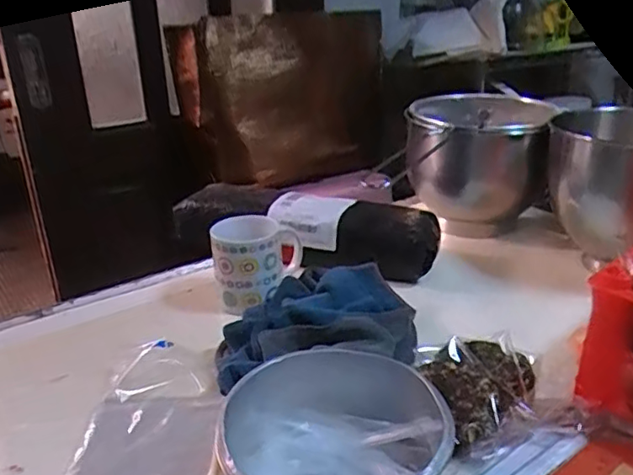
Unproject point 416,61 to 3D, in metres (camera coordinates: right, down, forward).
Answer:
(0.296, -0.521, 1.739)

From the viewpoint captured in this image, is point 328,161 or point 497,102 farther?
point 328,161

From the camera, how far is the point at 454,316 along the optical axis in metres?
0.710

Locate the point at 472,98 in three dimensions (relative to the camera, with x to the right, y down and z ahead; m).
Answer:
(0.266, -0.236, 0.997)

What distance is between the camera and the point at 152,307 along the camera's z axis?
706 mm

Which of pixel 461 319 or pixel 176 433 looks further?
pixel 461 319

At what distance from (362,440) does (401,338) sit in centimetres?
15.9

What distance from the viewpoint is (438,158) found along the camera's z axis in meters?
0.884

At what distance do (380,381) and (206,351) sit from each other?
21.4 centimetres

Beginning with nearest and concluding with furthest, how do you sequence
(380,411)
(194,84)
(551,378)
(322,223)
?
1. (380,411)
2. (551,378)
3. (322,223)
4. (194,84)

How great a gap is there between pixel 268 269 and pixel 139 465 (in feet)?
0.918

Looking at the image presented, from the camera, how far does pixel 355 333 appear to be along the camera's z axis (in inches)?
22.01

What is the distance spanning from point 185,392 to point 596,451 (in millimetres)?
346

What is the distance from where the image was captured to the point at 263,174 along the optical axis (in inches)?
53.41

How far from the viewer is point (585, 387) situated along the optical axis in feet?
1.563

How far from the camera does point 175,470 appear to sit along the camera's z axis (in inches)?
18.12

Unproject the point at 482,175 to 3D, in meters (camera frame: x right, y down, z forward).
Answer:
(0.251, -0.094, 0.885)

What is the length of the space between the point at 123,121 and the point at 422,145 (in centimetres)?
89.2

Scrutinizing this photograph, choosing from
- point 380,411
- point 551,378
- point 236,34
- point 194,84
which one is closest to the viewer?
point 380,411

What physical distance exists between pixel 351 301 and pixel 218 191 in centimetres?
38.9

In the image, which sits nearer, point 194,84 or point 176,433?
point 176,433

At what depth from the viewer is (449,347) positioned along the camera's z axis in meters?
0.544

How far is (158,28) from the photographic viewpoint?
160.1 cm
